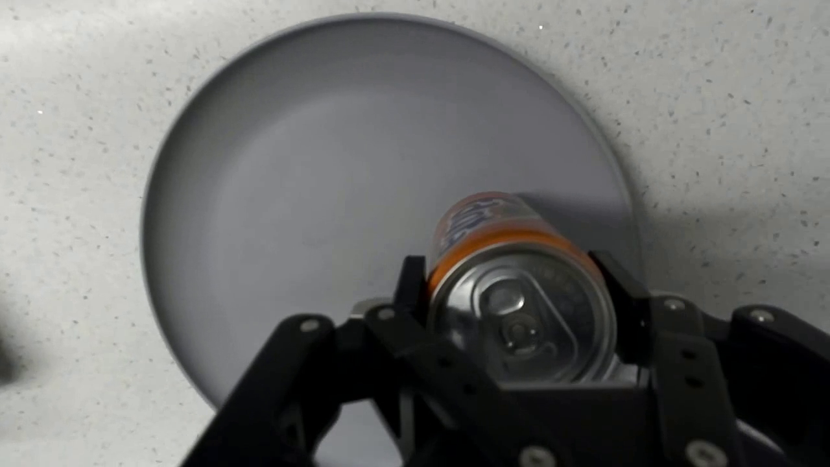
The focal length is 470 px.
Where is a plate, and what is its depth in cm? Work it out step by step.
Position in the image: (311, 162)
Endpoints: (142, 252), (582, 114)
Apparent span = √((582 - 142)² + (252 - 114)²) = 461 px
Physical span ≈ 24.2 cm
Depth = focal length × physical span / apparent span = 470 × 24.2 / 461 = 24.7 cm
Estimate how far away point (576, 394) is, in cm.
9.3
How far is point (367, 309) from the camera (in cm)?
12.7
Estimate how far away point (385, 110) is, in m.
0.24
